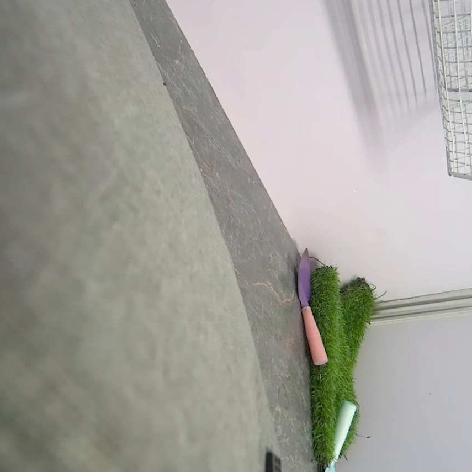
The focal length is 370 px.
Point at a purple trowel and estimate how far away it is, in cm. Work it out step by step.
Position in the image: (317, 350)
Opposite edges: (300, 260), (320, 365)
Size in pixels = √((320 - 300)² + (365 - 260)²) = 107 px
Physical size ≈ 18.9 cm
Depth = focal length × physical size / size in pixels = 370 × 18.9 / 107 = 65.4 cm
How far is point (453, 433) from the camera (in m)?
0.70
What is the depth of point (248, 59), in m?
0.50
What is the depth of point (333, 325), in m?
0.71
